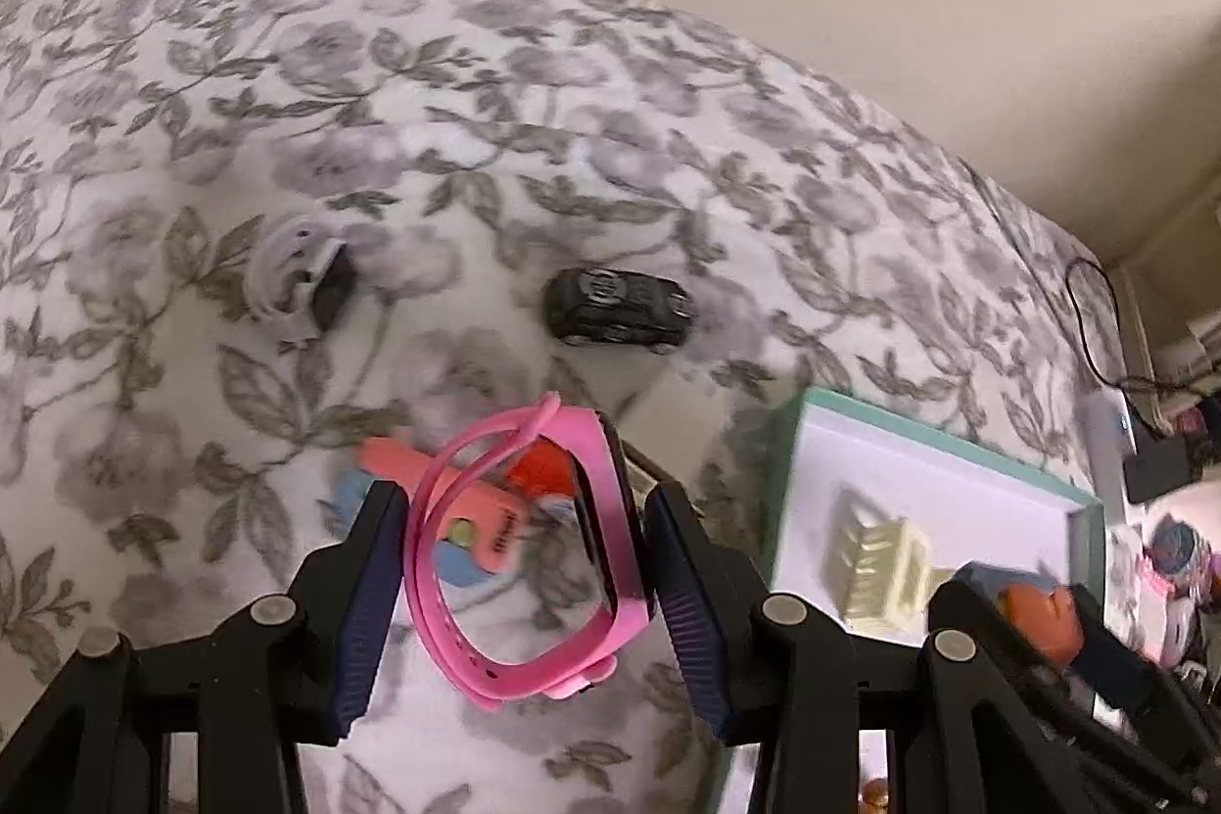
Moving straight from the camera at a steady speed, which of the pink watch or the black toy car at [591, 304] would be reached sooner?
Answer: The pink watch.
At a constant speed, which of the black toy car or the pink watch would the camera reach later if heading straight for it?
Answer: The black toy car.
